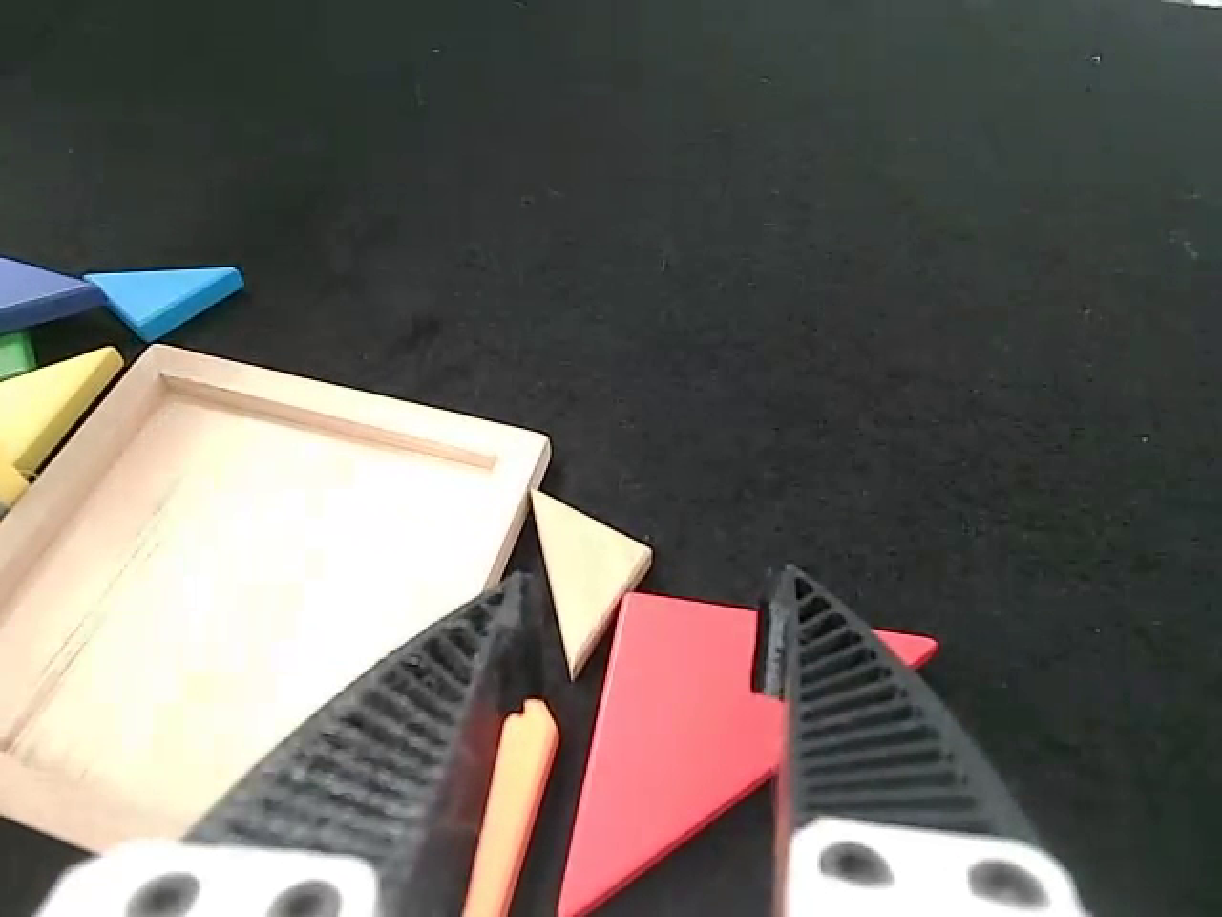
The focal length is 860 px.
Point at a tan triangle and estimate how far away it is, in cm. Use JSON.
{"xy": [585, 575], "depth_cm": 19.1}
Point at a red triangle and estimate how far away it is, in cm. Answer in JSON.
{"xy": [690, 725], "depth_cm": 17.1}
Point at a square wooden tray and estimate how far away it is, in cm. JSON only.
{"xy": [249, 591], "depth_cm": 19.7}
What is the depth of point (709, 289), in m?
0.243
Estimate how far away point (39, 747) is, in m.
0.177
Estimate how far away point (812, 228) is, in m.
0.254
